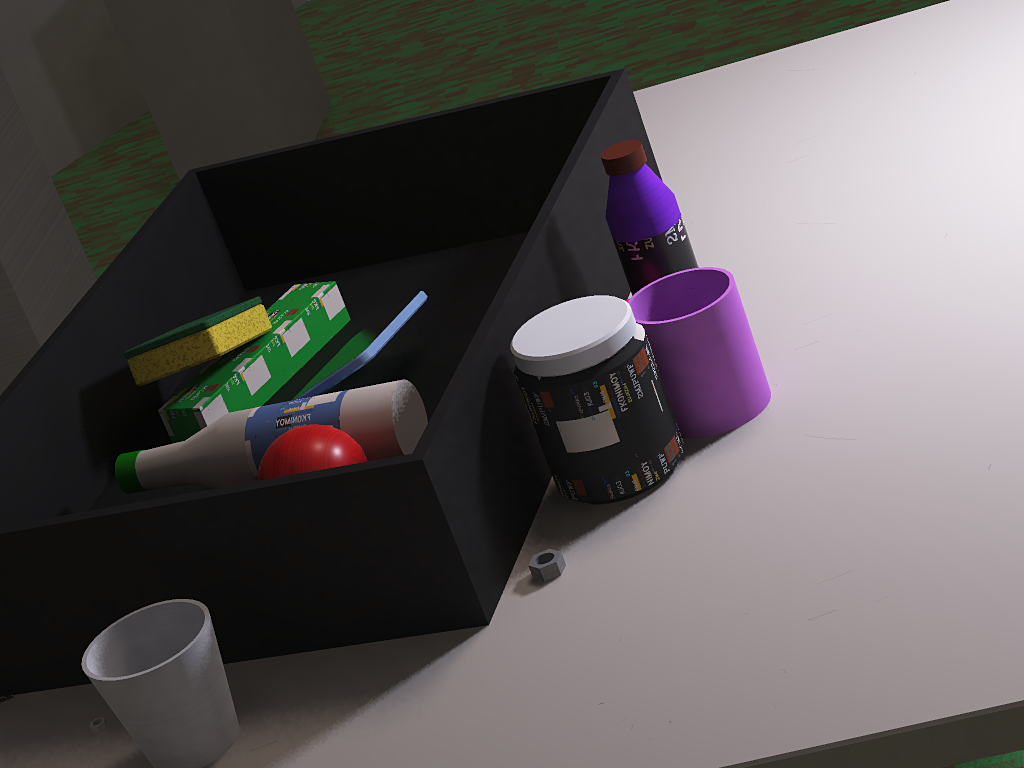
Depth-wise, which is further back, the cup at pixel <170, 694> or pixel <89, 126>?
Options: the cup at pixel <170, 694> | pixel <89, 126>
pixel <89, 126>
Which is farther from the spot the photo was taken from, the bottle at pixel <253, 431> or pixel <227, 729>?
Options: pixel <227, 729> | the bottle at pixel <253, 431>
the bottle at pixel <253, 431>
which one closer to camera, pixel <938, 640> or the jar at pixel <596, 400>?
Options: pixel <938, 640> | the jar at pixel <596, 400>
pixel <938, 640>
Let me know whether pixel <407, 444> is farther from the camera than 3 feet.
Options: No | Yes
Yes
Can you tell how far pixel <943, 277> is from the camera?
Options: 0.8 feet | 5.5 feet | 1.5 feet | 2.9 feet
5.5 feet
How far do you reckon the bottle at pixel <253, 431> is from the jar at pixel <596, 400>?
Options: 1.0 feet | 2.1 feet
1.0 feet
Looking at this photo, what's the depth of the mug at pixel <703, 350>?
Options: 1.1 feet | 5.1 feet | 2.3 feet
5.1 feet
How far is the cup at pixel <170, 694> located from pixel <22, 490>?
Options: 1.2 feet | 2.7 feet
1.2 feet
